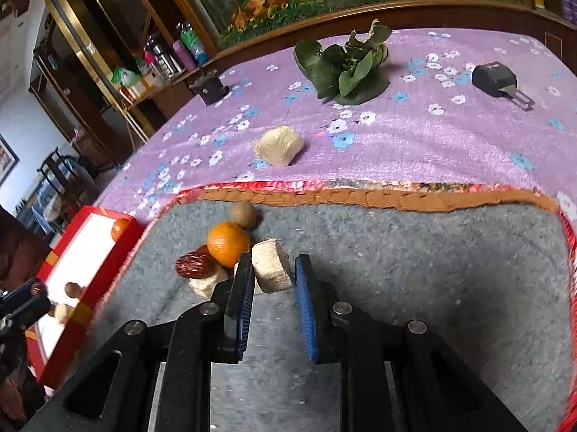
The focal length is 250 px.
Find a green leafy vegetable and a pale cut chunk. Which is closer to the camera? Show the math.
Green leafy vegetable: at (343, 67), depth ≈ 28.9 cm
Pale cut chunk: at (271, 270), depth ≈ 10.9 cm
Comparison: 10.9 < 28.9
Closer: pale cut chunk
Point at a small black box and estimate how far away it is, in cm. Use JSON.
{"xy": [209, 91], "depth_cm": 49.9}
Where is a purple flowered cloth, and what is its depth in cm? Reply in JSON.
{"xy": [408, 129], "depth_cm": 20.5}
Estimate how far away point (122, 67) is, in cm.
170.7
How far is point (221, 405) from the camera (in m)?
0.110
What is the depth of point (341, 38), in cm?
47.1
